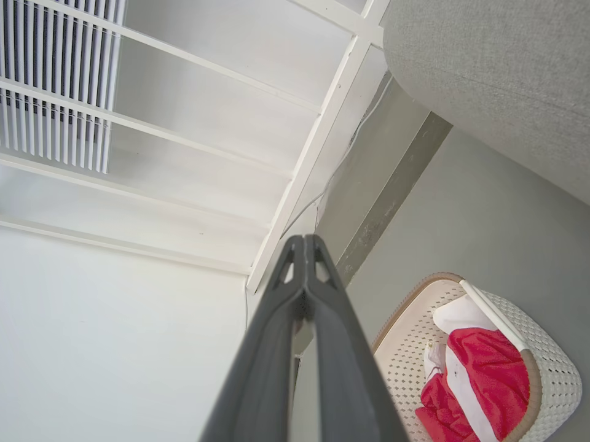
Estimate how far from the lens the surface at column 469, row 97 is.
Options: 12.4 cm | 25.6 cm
25.6 cm
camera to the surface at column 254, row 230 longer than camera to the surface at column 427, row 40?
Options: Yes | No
Yes
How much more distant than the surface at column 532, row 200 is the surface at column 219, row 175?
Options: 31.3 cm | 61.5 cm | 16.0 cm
61.5 cm
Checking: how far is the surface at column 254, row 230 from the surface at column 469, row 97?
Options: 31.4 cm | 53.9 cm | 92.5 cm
92.5 cm
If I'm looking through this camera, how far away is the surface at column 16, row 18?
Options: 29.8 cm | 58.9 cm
58.9 cm
